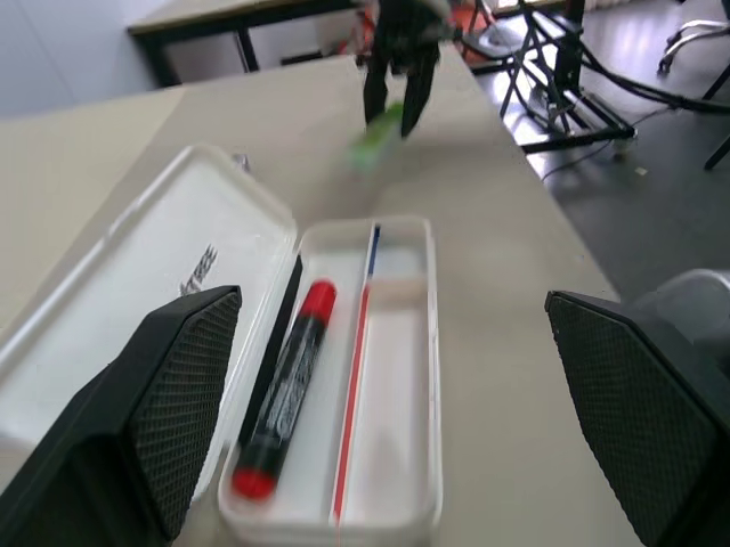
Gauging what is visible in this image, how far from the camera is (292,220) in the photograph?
31.1cm

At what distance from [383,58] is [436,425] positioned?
0.956 feet

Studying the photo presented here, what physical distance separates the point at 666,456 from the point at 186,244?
22.2 cm

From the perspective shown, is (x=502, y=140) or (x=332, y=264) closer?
(x=332, y=264)

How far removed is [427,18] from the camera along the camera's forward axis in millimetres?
331

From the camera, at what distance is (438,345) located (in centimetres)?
23.4

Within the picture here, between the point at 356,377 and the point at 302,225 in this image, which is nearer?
the point at 356,377

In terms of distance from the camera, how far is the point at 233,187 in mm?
285

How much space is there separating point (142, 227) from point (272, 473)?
131mm

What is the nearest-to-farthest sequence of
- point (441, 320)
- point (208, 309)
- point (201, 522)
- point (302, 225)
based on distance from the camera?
point (208, 309), point (201, 522), point (441, 320), point (302, 225)

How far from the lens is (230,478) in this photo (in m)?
0.189

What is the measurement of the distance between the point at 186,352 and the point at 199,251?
0.179m

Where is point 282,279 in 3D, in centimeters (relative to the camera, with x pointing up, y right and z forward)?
(-0.3, -4.9, 27.5)

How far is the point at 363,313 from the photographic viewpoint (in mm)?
252

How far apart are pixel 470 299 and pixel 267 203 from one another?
0.145 meters

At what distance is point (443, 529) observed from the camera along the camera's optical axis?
165mm

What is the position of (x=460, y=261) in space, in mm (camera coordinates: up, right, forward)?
(9, 61, 281)

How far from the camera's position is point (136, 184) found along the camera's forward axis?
456 mm

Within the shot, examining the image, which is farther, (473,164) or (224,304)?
(473,164)

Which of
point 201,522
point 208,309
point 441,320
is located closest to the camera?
point 208,309

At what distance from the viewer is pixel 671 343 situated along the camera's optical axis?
69mm

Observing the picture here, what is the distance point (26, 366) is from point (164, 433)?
126 millimetres

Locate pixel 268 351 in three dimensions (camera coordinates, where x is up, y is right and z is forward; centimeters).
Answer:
(-3.9, -4.9, 23.3)
